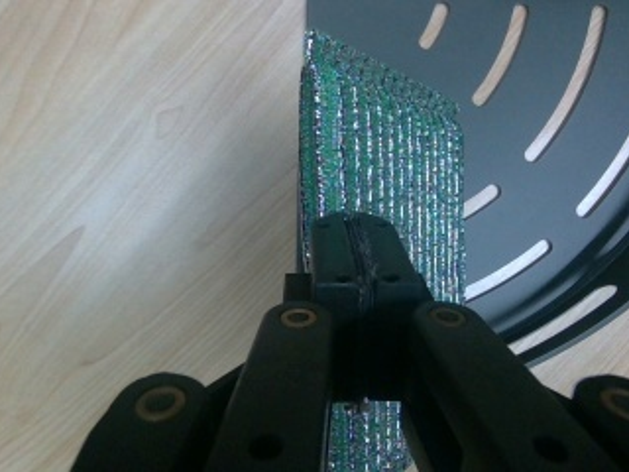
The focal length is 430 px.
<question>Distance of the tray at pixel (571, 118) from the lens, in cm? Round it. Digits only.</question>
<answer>22</answer>
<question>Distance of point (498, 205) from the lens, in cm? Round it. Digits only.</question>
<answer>22</answer>
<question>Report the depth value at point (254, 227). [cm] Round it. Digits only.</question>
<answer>23</answer>
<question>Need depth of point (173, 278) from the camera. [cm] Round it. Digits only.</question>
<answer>23</answer>
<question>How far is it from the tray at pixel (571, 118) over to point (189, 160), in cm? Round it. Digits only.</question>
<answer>20</answer>
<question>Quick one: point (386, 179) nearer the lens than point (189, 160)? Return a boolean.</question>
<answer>true</answer>
